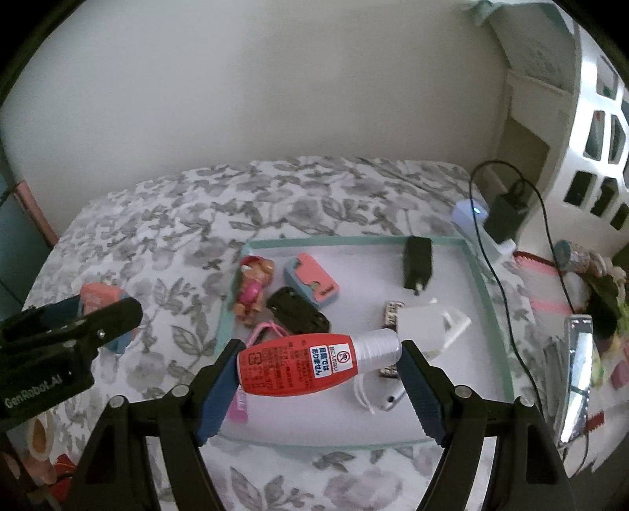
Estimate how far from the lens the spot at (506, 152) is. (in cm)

about 36.8 centimeters

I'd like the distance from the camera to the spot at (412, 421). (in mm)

about 184 millimeters

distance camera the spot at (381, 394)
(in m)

about 0.205 meters

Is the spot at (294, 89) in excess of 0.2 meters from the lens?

yes

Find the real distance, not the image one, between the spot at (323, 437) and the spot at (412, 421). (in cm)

about 8.3 centimeters

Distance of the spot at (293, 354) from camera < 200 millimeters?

yes

